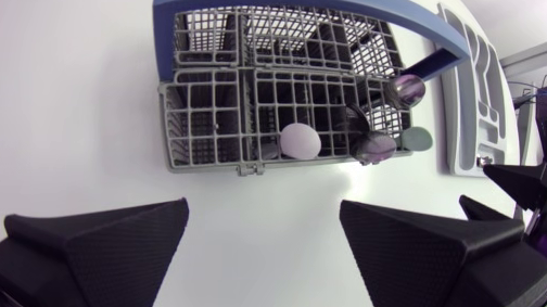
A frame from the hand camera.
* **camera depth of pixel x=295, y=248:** 30 centimetres.
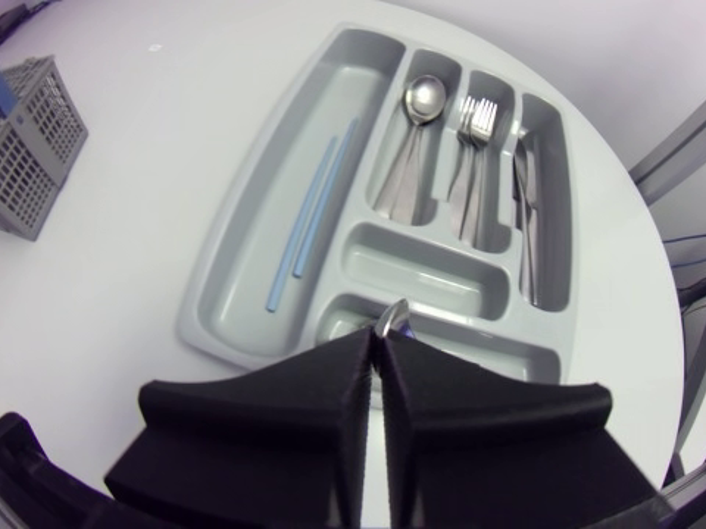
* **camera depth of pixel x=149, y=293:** 23 centimetres.
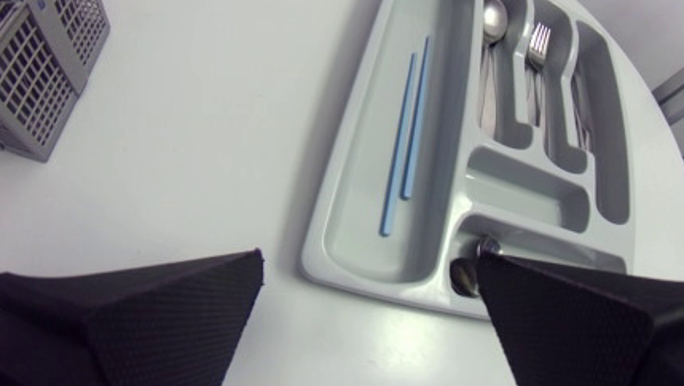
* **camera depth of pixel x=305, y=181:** 26 centimetres.
